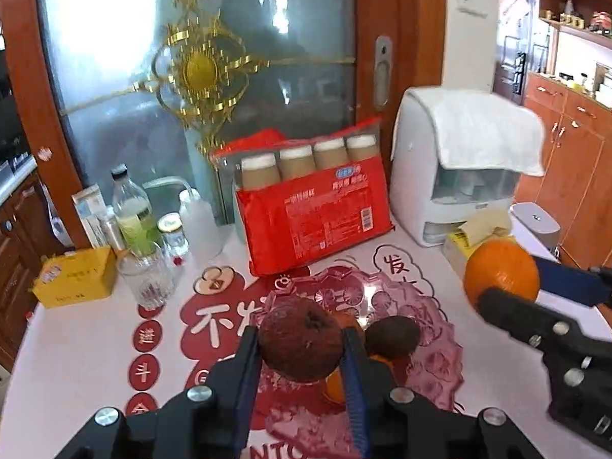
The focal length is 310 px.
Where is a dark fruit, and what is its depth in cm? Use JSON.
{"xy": [298, 336], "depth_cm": 10.3}
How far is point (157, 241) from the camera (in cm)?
57.1
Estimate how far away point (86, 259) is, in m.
0.53
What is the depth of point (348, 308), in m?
0.45
